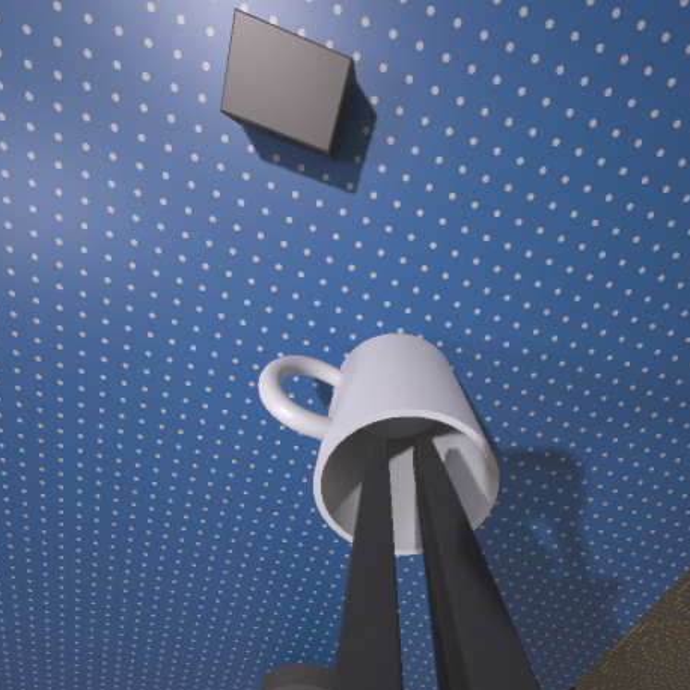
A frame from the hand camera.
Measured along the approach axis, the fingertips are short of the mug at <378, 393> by 1.7 cm.
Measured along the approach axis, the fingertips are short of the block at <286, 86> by 6.6 cm.
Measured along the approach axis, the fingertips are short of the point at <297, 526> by 8.9 cm.
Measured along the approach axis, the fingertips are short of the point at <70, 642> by 8.7 cm.
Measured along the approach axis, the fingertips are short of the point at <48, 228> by 9.0 cm.
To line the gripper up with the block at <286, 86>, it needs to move 4.5 cm to the left.
